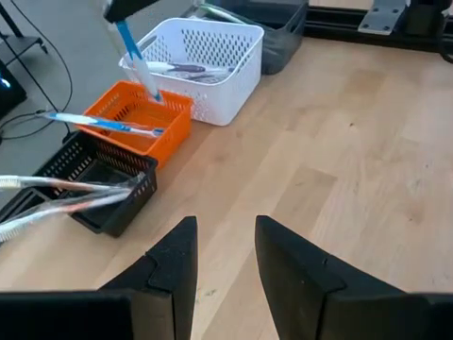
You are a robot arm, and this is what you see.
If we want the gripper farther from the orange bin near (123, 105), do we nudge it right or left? Right.
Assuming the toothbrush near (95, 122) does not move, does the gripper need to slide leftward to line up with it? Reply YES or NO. YES.
